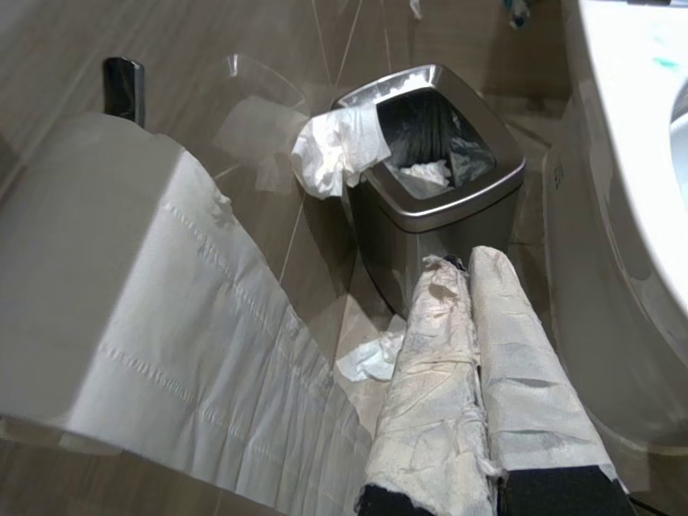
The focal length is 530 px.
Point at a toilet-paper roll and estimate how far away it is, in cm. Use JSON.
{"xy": [61, 266], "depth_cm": 16.2}
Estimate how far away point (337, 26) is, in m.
0.70
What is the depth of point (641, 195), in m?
0.42
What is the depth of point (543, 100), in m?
1.10
